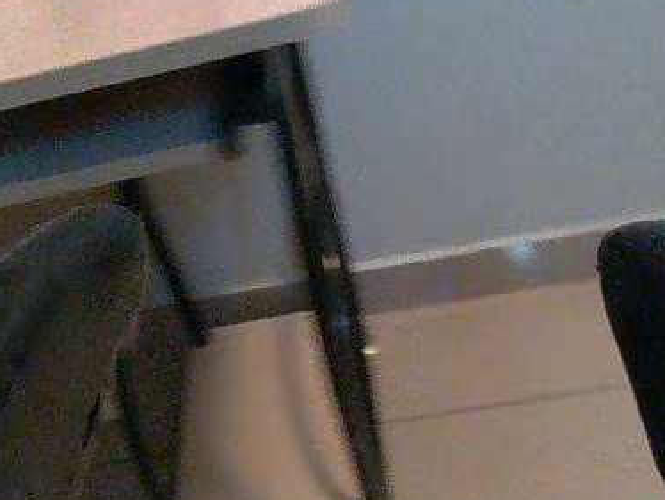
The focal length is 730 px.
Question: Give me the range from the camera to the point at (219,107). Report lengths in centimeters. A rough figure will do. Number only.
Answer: 38

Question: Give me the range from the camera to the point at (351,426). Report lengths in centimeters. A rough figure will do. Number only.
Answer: 67

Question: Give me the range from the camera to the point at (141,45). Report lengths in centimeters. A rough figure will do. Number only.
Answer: 31

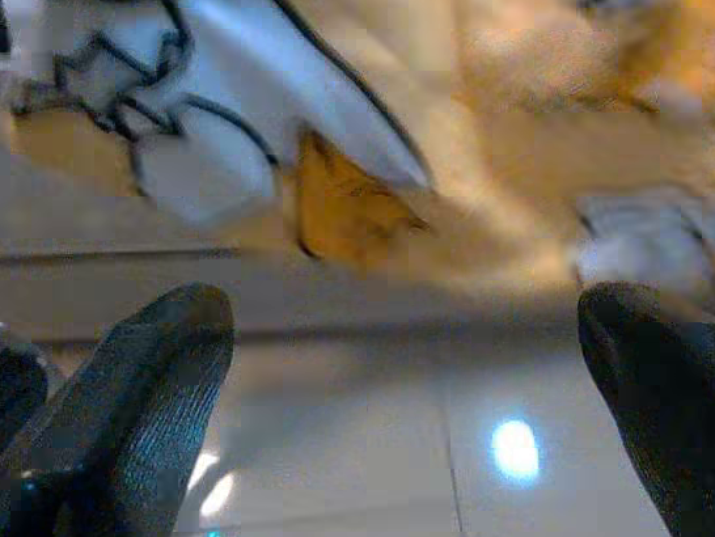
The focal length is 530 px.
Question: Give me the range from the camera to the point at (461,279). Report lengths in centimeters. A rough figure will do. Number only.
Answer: 43

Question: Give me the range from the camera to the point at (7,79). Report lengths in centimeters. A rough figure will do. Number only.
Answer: 31

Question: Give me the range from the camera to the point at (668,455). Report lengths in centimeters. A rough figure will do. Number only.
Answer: 8

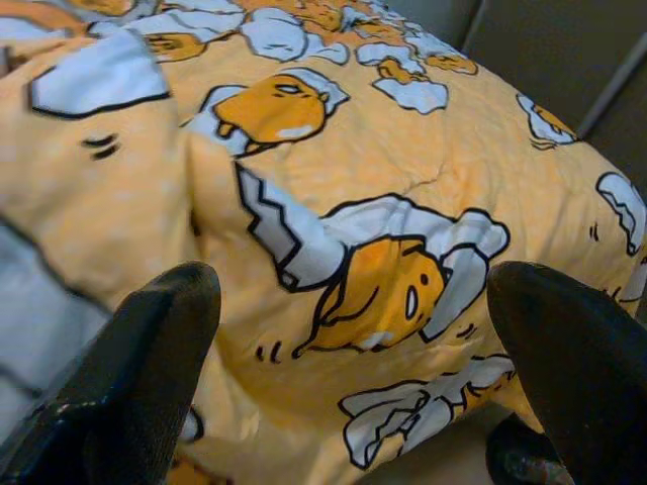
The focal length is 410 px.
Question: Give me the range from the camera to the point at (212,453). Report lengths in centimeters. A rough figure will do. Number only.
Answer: 31

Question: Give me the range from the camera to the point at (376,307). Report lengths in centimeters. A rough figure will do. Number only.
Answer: 36

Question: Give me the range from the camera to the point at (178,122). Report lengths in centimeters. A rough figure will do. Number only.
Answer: 32

